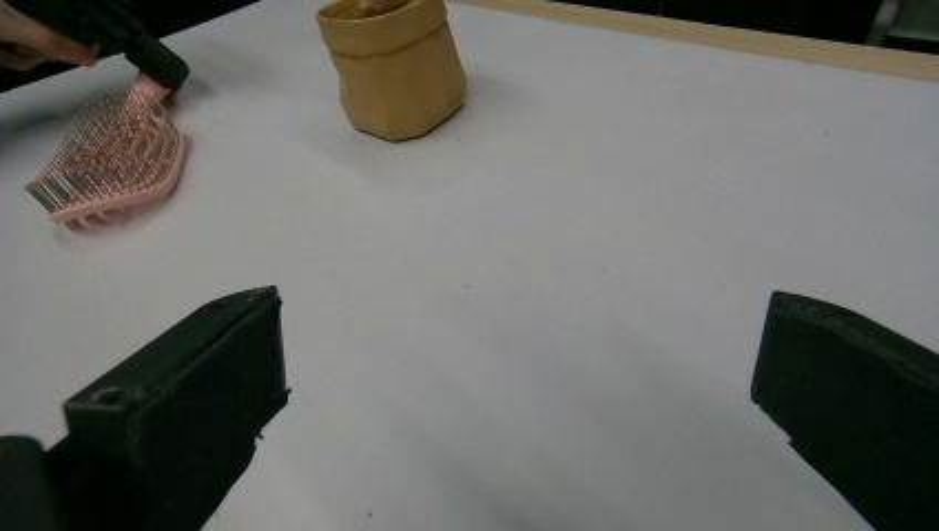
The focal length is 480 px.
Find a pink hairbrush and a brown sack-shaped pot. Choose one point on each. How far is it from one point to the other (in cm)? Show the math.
Pink hairbrush: pixel (111, 171), depth ≈ 30.9 cm
Brown sack-shaped pot: pixel (393, 49), depth ≈ 27.3 cm
Difference across the image ≈ 19.8 cm
Depth difference = 30.9 - 27.3 = 3.6 cm
Straight-line distance = sqrt(difference across the image^2 + depth difference^2) = sqrt(19.8^2 + 3.6^2) = 20.1 cm
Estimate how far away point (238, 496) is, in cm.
16.3
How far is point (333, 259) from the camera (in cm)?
24.3
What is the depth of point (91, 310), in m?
0.241
